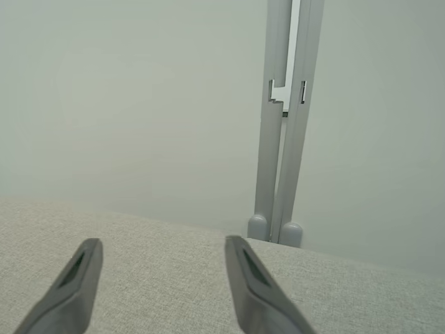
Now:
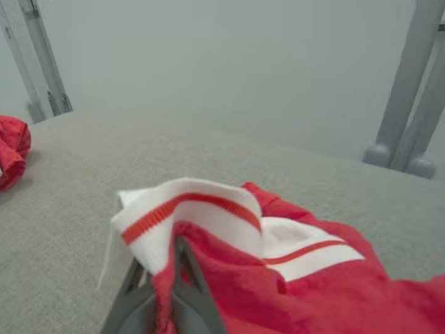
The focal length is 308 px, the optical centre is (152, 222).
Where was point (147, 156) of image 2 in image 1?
[44, 241]
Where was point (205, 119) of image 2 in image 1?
[116, 198]
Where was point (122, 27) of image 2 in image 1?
[33, 119]
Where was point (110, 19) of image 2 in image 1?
[21, 113]
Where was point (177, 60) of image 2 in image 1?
[85, 147]
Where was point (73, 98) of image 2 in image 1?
out of view
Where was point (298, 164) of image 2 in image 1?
[176, 239]
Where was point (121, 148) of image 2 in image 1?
[20, 234]
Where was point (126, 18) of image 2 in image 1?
[36, 112]
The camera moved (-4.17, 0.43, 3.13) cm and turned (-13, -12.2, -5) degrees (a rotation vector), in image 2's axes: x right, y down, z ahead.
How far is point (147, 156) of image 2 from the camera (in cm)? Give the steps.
Match in image 1: (44, 241)
Lens distortion: small
With the camera's turn undone = (44, 241) rotated by (13, 12.2, 5) degrees = (114, 165)
Disparity in x = 114 - 147 = -33 px
Pixels from centre = 114 - 152 = -38 px
Depth = (focal length * move right - pixels from centre * move ahead) / disparity = (308 * (-4.17) - (-38) * 3.13) / (-33) = (-1284.36 - (-118.94)) / (-33) = -1165.42 / (-33) = 35.3 cm
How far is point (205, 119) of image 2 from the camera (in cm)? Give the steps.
Match in image 1: (116, 198)
Lens distortion: small
With the camera's turn undone = (116, 198) rotated by (13, 12.2, 5) degrees = (187, 125)
Disparity in x = 187 - 205 = -18 px
Pixels from centre = 187 - 152 = 35 px
Depth = (focal length * move right - pixels from centre * move ahead) / disparity = (308 * (-4.17) - 35 * 3.13) / (-18) = (-1284.36 - 109.55) / (-18) = -1393.91 / (-18) = 77.4 cm
